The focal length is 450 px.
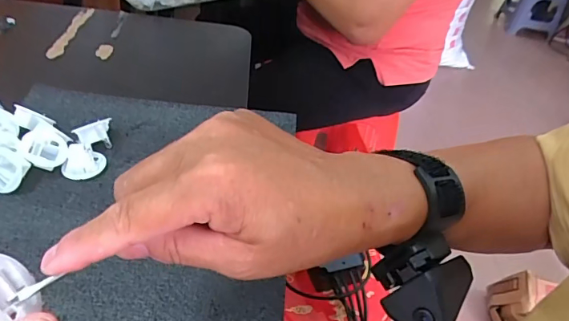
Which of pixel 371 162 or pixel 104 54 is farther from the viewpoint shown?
pixel 104 54

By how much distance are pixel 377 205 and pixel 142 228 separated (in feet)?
0.355

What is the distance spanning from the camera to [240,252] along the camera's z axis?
19.5 cm

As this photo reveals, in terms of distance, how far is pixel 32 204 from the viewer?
329mm

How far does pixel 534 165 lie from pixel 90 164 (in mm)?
327

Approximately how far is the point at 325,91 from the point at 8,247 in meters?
0.697

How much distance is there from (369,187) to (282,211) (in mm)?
54

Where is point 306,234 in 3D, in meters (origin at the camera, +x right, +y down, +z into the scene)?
(0.010, 0.032, 0.195)

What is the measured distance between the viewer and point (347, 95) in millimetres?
923

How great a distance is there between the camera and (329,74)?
90.0 centimetres

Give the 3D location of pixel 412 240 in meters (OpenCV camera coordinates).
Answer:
(0.069, 0.043, 0.242)

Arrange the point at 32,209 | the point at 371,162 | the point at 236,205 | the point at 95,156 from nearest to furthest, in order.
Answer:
the point at 236,205 < the point at 371,162 < the point at 32,209 < the point at 95,156

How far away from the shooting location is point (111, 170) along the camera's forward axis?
36.6cm

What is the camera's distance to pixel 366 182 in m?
0.223

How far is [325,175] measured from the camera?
8.31 inches

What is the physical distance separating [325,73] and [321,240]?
73.0cm

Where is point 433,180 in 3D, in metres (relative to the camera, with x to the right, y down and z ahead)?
(0.080, 0.011, 0.242)

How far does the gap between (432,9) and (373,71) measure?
0.157 meters

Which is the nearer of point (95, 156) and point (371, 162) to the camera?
point (371, 162)

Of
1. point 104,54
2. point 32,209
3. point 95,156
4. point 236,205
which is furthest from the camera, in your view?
point 104,54

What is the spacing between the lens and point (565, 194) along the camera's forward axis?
0.290m

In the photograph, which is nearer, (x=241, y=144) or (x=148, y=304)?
(x=241, y=144)

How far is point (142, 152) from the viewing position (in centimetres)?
38.5
